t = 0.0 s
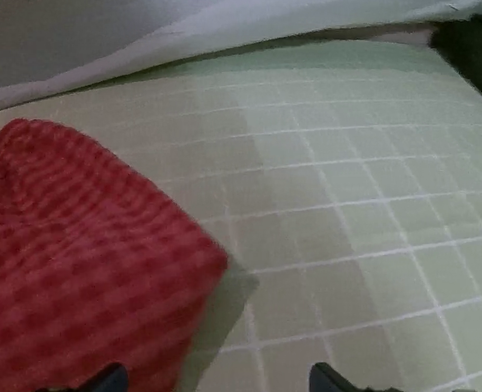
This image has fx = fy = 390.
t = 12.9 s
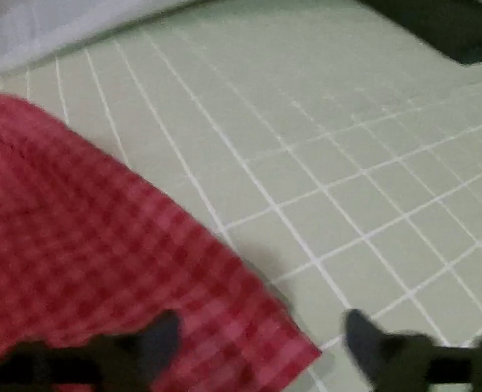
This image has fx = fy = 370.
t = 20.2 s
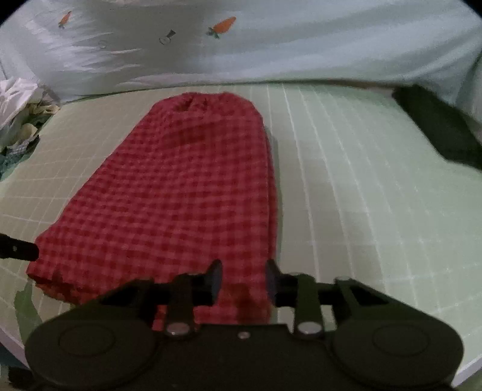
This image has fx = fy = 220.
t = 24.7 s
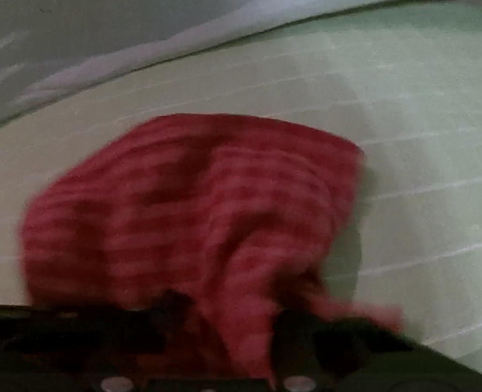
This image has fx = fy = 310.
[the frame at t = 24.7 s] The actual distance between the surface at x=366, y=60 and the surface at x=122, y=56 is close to 0.25 m.
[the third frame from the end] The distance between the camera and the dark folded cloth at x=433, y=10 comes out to 0.43 m.
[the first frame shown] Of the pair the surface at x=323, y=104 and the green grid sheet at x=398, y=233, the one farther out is the surface at x=323, y=104.
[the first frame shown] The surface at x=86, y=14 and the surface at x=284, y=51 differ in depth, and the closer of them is the surface at x=86, y=14.
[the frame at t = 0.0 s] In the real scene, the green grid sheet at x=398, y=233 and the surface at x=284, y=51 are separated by 0.28 m, point to point.
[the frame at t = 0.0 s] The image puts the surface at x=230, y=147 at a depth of 0.31 m.
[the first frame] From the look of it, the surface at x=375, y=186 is 0.28 m from the camera.
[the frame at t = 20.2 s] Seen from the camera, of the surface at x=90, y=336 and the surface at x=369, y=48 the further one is the surface at x=369, y=48.
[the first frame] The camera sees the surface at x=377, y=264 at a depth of 0.23 m.
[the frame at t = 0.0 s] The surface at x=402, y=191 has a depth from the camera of 0.28 m.
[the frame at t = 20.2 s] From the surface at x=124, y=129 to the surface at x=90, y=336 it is 0.41 m.
